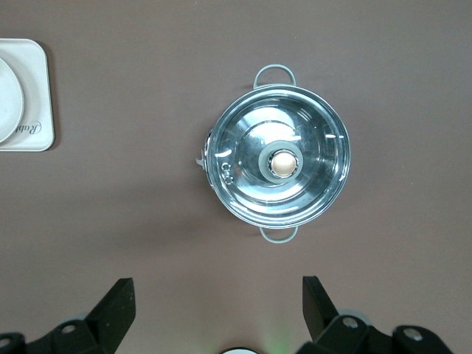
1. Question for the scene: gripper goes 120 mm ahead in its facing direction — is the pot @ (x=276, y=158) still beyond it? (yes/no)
yes
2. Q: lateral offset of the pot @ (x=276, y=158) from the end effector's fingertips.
71 mm right
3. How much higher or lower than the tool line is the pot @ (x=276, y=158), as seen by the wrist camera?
57 mm up
